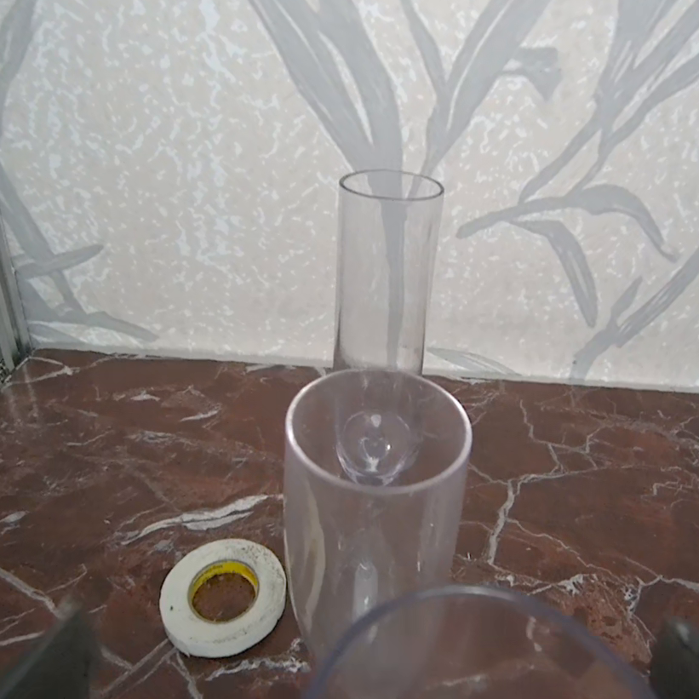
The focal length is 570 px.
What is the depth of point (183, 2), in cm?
46.5
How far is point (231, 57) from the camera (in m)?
0.484
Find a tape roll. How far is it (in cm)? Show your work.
Position in the image: (203, 636)
Endpoints: (222, 540), (222, 656)
Size in the image = 656 - 540 = 116 px
True size: about 6.9 cm
Depth = focal length * true size / size in the image = 570 * 6.9 / 116 = 33.9 cm
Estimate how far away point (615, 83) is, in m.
0.489
